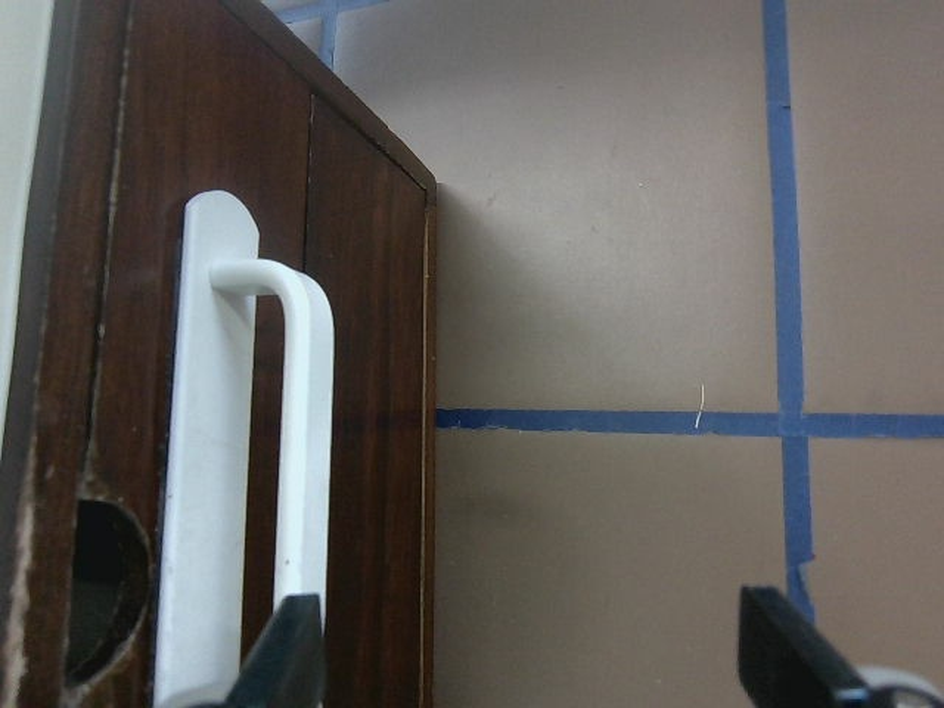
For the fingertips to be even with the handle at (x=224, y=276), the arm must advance 3.1 cm.
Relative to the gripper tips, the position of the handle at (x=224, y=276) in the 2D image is higher.
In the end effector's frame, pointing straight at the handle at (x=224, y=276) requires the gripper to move up.
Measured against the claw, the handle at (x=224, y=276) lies left.
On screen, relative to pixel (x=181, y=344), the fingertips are lower.
